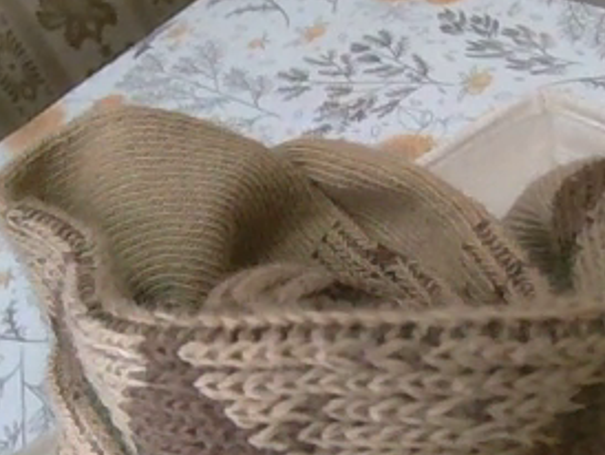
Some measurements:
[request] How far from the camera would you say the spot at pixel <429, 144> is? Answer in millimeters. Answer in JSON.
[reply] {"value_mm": 453}
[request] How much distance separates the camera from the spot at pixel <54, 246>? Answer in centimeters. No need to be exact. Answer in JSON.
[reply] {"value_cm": 8}
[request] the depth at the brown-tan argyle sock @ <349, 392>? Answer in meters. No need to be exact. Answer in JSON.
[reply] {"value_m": 0.05}
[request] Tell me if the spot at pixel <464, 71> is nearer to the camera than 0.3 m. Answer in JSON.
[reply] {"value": false}
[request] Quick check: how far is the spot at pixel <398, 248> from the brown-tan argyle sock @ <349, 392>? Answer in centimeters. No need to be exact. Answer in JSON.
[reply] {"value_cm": 5}
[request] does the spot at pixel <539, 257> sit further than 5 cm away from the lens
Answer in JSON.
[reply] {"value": true}
